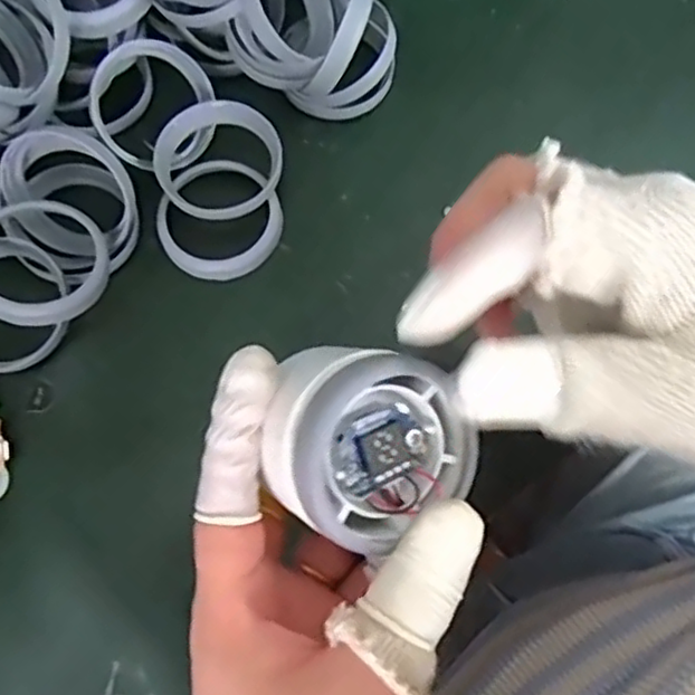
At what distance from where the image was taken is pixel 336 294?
346 mm

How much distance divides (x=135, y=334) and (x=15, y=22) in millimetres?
152

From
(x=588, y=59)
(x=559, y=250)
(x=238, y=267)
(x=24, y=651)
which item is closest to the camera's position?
(x=559, y=250)

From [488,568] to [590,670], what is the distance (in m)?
0.147

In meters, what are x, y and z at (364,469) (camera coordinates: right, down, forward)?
(0.005, 0.036, 0.216)

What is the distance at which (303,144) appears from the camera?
371 mm

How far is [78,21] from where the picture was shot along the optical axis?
331mm

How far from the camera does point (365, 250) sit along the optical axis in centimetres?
35.6

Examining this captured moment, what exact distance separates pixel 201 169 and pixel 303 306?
0.280 feet

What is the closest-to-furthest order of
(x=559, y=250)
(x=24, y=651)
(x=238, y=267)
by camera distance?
1. (x=559, y=250)
2. (x=24, y=651)
3. (x=238, y=267)

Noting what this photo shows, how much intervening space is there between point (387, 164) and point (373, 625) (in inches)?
9.62

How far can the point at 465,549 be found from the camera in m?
0.207

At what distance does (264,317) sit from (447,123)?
0.142 metres

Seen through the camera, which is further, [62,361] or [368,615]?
[62,361]

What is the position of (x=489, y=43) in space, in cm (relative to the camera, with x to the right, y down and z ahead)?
(7.6, -16.3, 39.4)

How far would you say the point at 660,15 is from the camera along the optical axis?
40.2 centimetres

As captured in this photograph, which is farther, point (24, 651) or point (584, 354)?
point (24, 651)

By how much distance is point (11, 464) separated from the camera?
1.046 feet

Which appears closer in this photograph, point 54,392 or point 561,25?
point 54,392

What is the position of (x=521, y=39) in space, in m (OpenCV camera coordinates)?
(0.093, -0.164, 0.393)

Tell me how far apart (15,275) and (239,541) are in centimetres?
19.1

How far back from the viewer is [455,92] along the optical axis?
38.7cm

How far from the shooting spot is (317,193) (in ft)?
1.198
